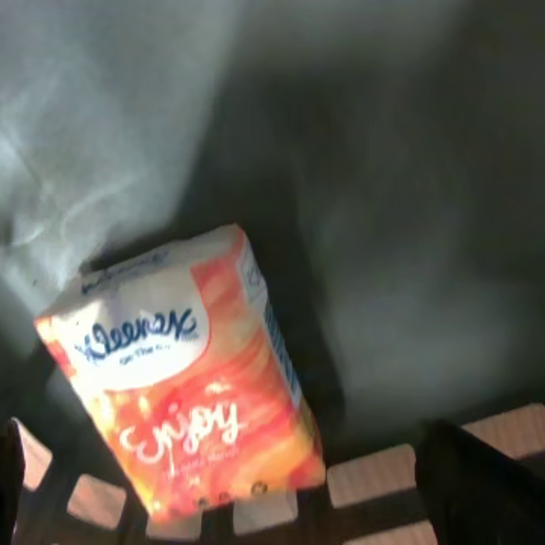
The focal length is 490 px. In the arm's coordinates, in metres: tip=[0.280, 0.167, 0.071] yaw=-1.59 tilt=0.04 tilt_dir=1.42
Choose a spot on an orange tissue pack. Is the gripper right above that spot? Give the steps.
Orange tissue pack: at (161, 335)
Spot straight below the gripper: (215, 372)
Offset right in the image ≈ -0.012 m
Offset up in the image ≈ 0.010 m
Image right, in the arm's axes = (cos(yaw), sin(yaw)) = (cos(-1.59), sin(-1.59)) = (-0.019, -1.000)
Image up, in the arm's axes = (-sin(yaw), cos(yaw)) = (1.000, -0.019)
Move = offset right × image right + offset up × image up = -0.012 × (-0.019, -1.000) + 0.010 × (1.000, -0.019) = (0.010, 0.012) m
Goal = tip + move = (0.280, 0.167) + (0.010, 0.012) = (0.290, 0.179) m
Distance to move = √(0.010² + 0.012²) = 0.016 m
Lined up (within 0.02 m)? 0.016 < 0.02, so yes
